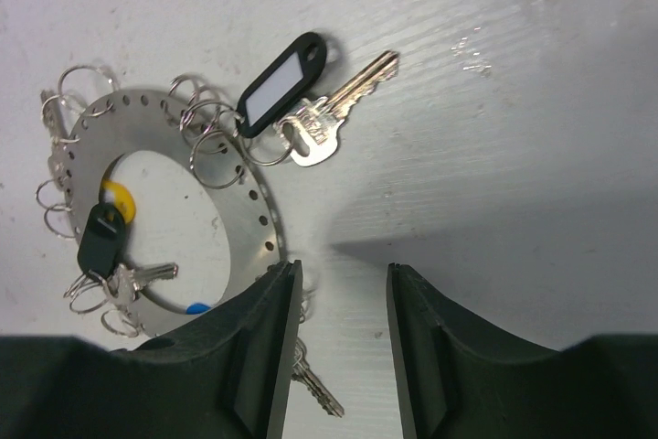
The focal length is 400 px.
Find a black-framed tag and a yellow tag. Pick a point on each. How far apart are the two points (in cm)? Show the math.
Black-framed tag: at (281, 84), depth: about 14.2 cm
Yellow tag: at (116, 198), depth: about 20.4 cm
Difference across the image: about 10.3 cm
Depth difference = 20.4 - 14.2 = 6.2 cm
Total distance = sqrt(difference across the image^2 + depth difference^2) = sqrt(10.3^2 + 6.2^2) = 12.0 cm
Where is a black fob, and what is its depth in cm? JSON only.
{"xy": [101, 240], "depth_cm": 21.0}
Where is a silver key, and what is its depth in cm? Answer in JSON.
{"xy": [337, 105], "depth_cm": 14.1}
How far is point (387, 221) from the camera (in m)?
0.149
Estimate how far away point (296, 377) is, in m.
0.195
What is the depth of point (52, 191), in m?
0.229
